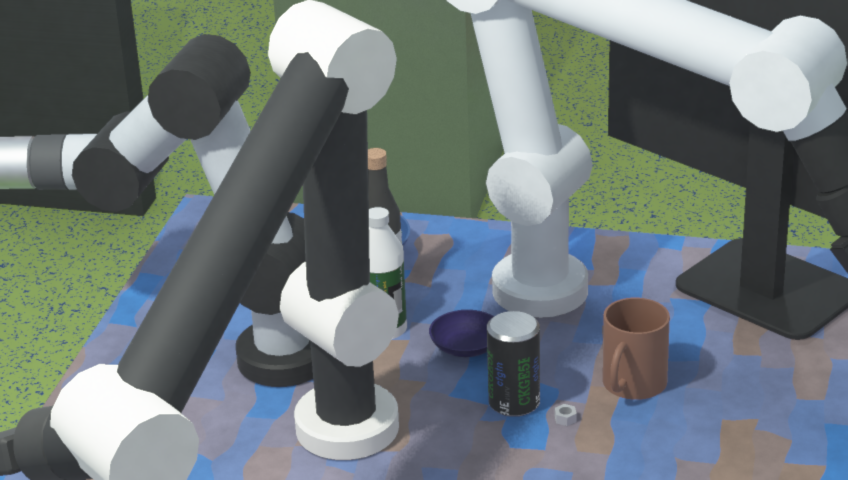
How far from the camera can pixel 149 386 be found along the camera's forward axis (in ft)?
5.697

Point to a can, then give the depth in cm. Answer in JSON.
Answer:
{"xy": [513, 363], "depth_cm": 228.0}

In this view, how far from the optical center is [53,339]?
3.767 metres

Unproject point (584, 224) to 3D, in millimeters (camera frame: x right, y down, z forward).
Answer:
(357, -35, 4084)

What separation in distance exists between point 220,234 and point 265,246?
5.6 cm

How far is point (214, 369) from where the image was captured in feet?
8.008

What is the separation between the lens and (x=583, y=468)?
2233 mm

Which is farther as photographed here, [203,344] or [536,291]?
[536,291]

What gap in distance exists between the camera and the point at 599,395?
7.742ft

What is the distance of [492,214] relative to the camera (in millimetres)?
4137

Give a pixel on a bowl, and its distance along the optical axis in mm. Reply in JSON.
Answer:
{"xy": [461, 332], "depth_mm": 2487}

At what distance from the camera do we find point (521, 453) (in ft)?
7.422

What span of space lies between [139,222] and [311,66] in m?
2.234

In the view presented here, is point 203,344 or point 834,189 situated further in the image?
point 834,189

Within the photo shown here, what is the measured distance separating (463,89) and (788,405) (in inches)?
66.76

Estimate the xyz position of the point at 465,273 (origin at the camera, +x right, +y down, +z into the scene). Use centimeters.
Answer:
(5.9, 4.8, 262.3)

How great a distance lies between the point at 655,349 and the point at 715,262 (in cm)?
33.2

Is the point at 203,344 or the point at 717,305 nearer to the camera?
the point at 203,344

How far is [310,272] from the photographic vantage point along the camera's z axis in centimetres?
217.2
